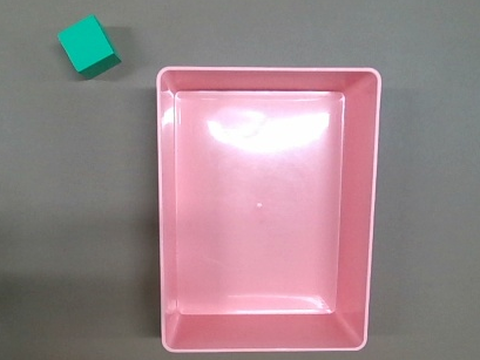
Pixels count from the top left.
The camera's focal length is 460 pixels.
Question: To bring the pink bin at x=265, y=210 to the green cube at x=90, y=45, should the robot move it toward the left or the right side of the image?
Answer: Left.

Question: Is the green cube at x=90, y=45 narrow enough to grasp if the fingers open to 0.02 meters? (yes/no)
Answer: No.

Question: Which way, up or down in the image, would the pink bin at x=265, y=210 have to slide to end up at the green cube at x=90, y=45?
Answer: Up.

